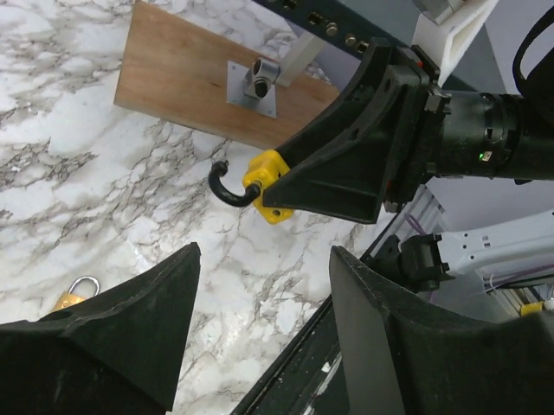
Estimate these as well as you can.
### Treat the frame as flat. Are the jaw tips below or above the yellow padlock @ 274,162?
Below.

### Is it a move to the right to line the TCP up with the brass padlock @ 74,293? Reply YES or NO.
NO.

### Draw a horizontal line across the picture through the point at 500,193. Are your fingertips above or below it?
Below.

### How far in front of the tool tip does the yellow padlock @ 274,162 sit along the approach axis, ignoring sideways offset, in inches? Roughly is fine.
4

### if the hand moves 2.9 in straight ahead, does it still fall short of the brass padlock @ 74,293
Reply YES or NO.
YES.

